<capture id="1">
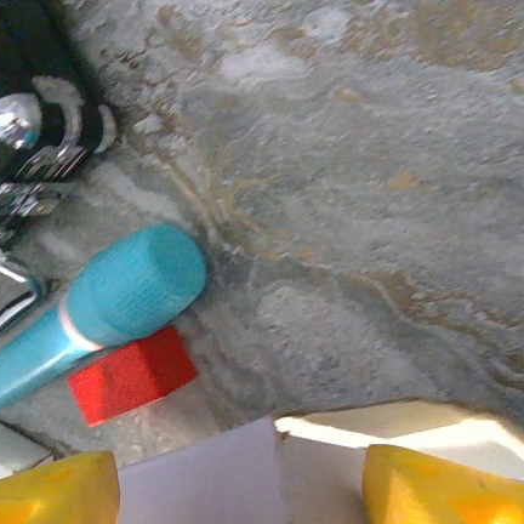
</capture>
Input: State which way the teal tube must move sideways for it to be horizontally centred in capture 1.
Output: right
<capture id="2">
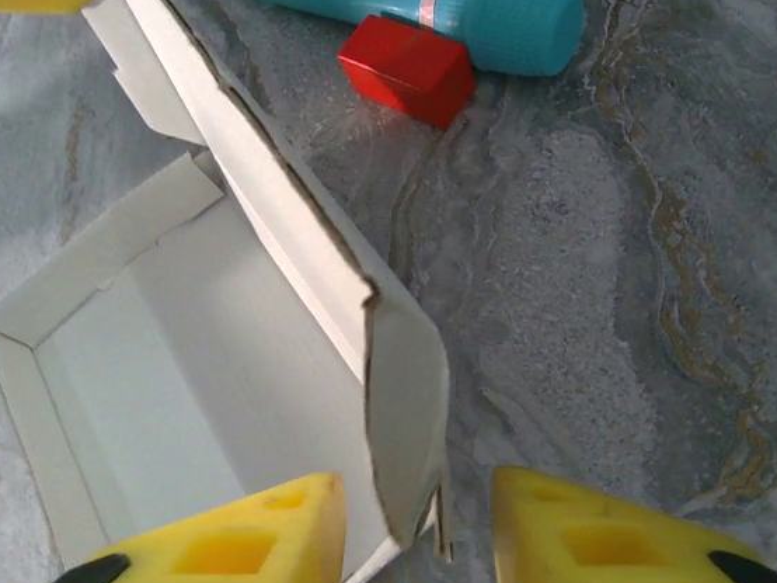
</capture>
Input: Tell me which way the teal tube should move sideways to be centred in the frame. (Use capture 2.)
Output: left
